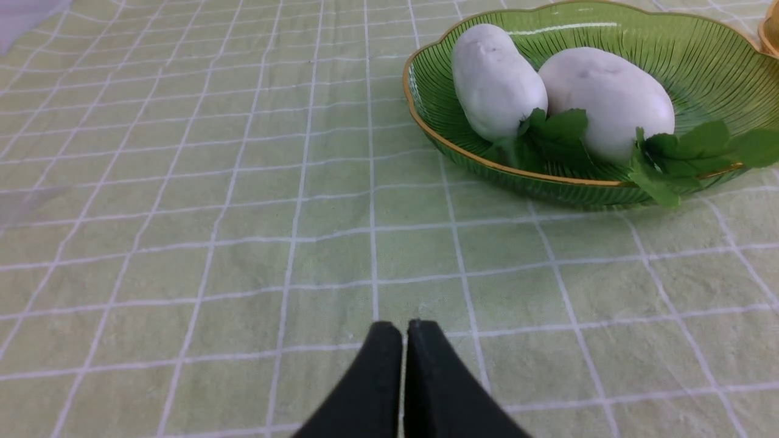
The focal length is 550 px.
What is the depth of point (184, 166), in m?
0.389
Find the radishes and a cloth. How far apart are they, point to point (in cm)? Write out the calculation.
Radishes: at (495, 78), depth ≈ 34.1 cm
Cloth: at (182, 243), depth ≈ 32.7 cm
Offset across the image ≈ 21.4 cm
Depth offset = 34.1 - 32.7 = 1.4 cm
Straight-line distance = √(offset across the image² + depth offset²) = √(21.4² + 1.4²) = 21.4 cm
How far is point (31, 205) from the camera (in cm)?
36.9
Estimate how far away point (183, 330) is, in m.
0.278
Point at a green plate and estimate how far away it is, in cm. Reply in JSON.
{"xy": [700, 55], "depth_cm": 40.1}
